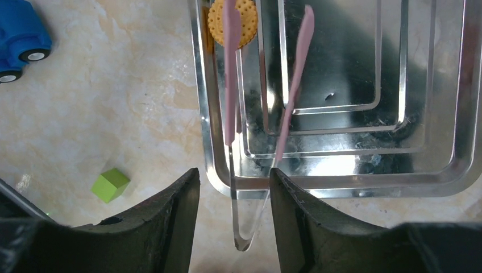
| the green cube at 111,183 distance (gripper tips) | 183 mm |
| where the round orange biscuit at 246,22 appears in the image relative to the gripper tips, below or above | above |
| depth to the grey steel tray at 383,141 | 237 mm |
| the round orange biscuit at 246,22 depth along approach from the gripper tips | 146 mm |
